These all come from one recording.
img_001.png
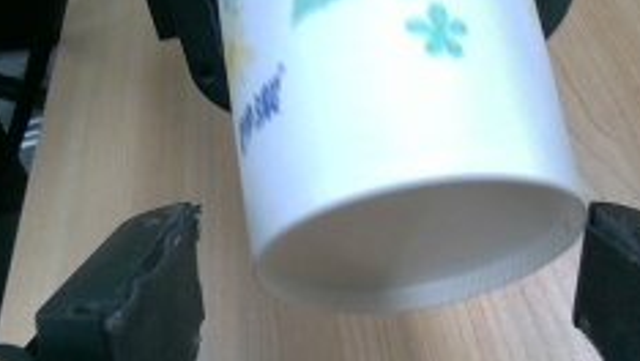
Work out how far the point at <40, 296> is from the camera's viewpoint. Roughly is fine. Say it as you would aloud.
twenty-five centimetres
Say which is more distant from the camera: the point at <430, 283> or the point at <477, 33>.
the point at <430, 283>
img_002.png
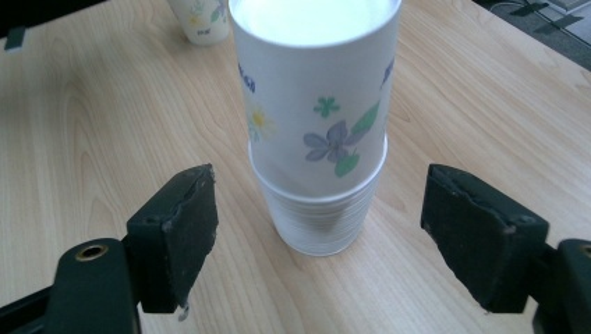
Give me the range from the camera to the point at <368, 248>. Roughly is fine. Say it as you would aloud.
twenty-three centimetres
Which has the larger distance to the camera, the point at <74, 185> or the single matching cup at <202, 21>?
the single matching cup at <202, 21>
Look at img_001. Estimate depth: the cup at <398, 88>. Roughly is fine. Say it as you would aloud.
eight centimetres
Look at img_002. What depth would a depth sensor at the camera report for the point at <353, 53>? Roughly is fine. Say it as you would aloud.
nine centimetres
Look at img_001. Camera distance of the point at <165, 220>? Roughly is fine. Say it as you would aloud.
nine centimetres
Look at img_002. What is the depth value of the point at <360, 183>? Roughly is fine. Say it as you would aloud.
fourteen centimetres
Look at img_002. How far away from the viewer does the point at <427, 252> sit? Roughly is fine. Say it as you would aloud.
twenty-two centimetres
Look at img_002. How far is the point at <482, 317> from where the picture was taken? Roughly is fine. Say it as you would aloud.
twenty centimetres
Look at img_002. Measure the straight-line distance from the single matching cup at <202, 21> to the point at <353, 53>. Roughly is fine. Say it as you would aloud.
thirty centimetres
